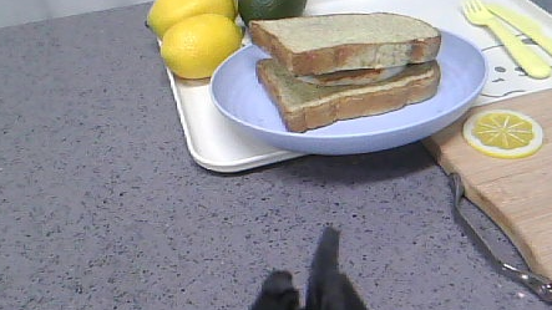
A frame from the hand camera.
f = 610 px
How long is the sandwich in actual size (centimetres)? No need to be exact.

15

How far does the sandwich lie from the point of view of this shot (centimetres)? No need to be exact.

45

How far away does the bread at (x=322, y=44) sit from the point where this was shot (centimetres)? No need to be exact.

45

